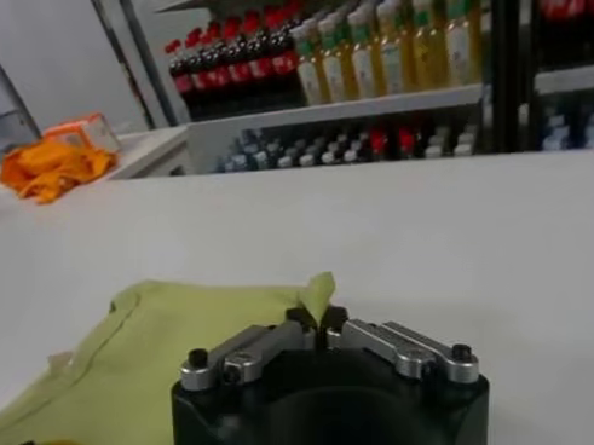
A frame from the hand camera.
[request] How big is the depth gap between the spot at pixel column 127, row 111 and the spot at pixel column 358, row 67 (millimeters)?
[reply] 1294 millimeters.
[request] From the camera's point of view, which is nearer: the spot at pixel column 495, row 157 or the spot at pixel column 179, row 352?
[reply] The spot at pixel column 179, row 352.
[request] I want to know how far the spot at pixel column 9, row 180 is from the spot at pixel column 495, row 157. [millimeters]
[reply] 954 millimeters.
